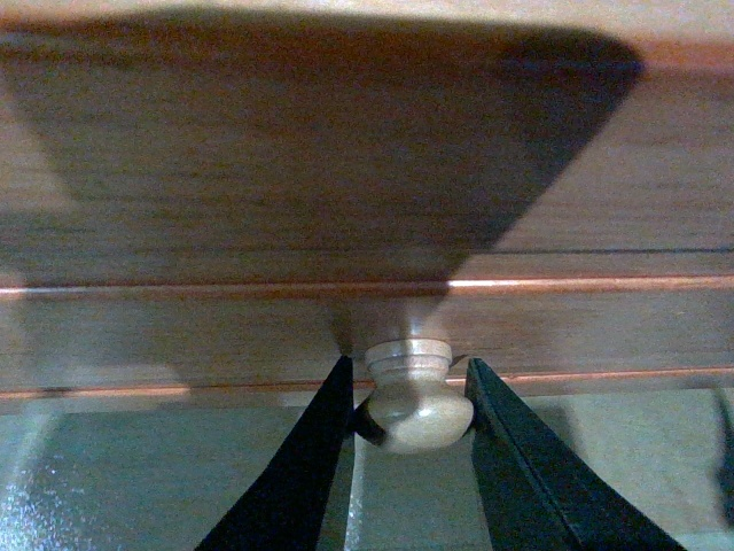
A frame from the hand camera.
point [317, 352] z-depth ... 9.6 cm.
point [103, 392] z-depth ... 11.8 cm.
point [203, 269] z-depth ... 6.5 cm.
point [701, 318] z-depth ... 8.9 cm.
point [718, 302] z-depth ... 8.3 cm.
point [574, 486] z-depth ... 6.5 cm.
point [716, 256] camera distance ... 7.0 cm.
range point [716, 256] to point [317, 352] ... 7.2 cm.
